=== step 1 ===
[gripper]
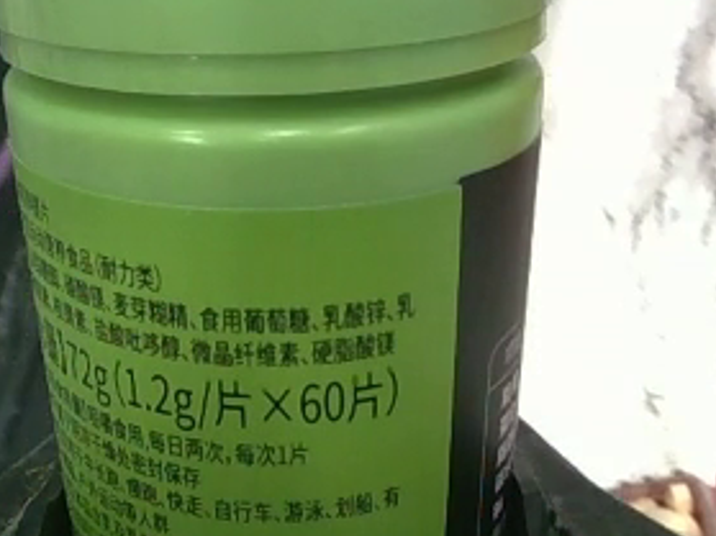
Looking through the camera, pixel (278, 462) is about 8 cm away.
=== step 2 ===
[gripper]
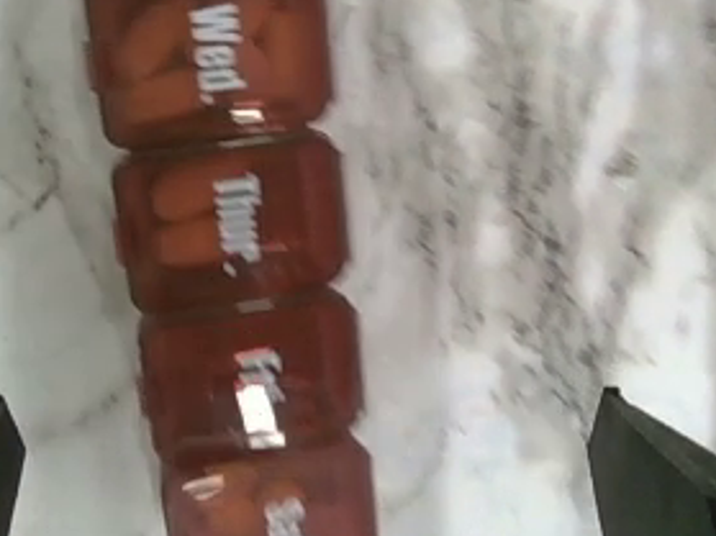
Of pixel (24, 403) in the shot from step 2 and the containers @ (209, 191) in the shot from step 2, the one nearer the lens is the containers @ (209, 191) in the shot from step 2.
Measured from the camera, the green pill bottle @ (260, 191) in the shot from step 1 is 7 cm away.
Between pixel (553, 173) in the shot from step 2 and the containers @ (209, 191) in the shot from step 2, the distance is 8 cm.
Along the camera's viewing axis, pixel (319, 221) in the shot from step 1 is 8 cm out.
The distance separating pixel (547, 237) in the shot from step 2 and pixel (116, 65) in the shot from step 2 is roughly 10 cm.
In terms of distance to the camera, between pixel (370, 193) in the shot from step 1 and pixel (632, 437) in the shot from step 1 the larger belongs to pixel (632, 437) in the shot from step 1.
